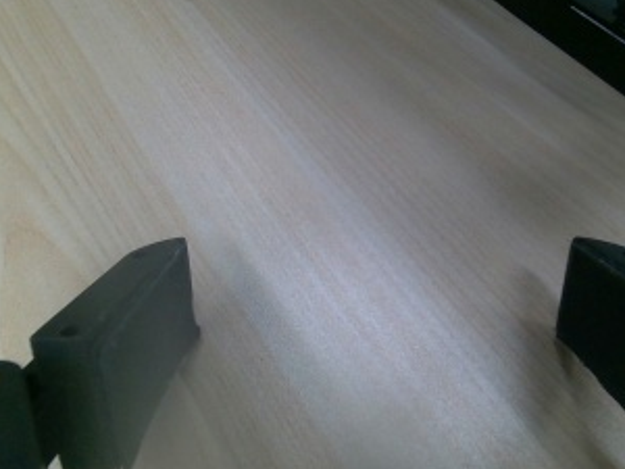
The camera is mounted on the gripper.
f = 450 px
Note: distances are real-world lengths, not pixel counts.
Pixel (309, 297) and pixel (217, 251) sit about 2.6 centimeters from each other.
The bare wooden table at (311, 194) and pixel (209, 303) sit about 3.7 centimeters from each other.
The bare wooden table at (311, 194) has a depth from the camera of 11.8 centimeters.
The distance from the camera to pixel (192, 163) is 12.6 centimeters.
Relative to the camera, pixel (217, 251) sits at a depth of 11.2 centimeters.
Along the camera's viewing axis, pixel (209, 303) is 10.6 centimeters out.
The distance of pixel (351, 301) from pixel (40, 240) is about 8.0 centimeters.
